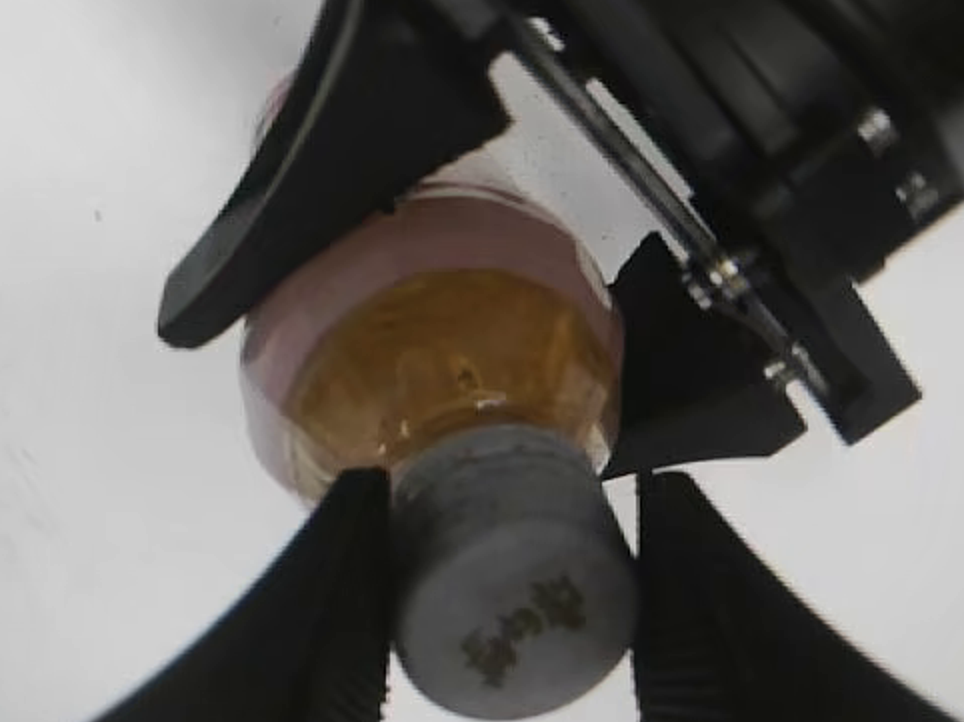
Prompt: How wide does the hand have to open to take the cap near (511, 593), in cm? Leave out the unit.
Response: 2.6

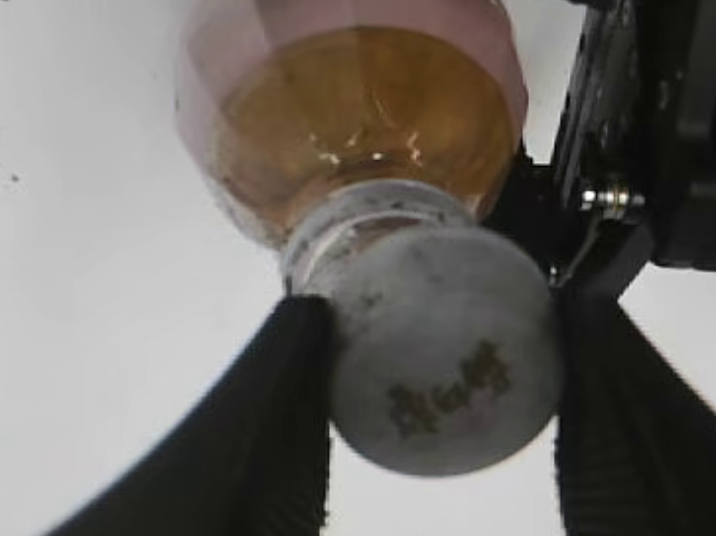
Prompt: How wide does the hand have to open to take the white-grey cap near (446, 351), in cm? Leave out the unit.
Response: 2.6

